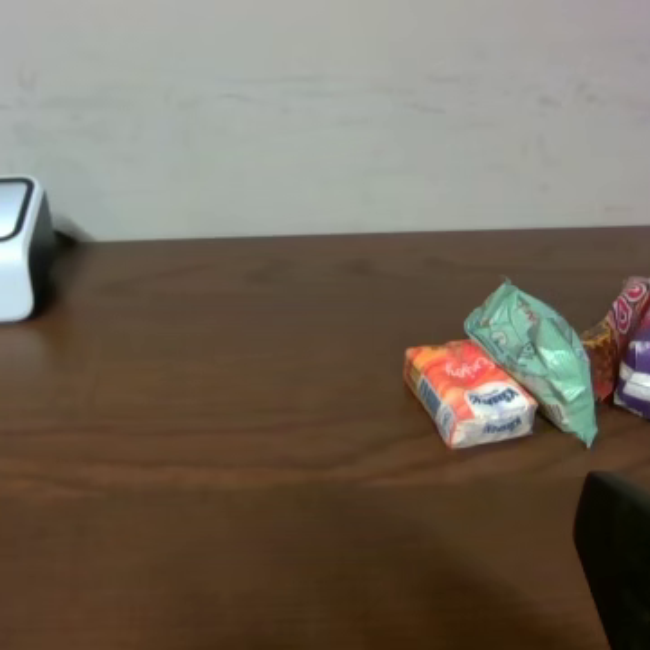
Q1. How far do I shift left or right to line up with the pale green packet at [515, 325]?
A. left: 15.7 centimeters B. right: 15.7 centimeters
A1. B

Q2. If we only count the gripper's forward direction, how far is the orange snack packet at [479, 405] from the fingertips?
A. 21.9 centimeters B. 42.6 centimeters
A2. A

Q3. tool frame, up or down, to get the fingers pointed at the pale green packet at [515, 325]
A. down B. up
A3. A

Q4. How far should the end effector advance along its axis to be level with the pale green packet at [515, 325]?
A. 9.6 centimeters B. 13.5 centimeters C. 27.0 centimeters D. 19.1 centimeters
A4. C

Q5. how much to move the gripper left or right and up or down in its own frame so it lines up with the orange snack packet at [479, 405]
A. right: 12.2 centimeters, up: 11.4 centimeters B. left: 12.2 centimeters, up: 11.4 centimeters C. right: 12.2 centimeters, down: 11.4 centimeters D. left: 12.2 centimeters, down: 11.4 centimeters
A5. C

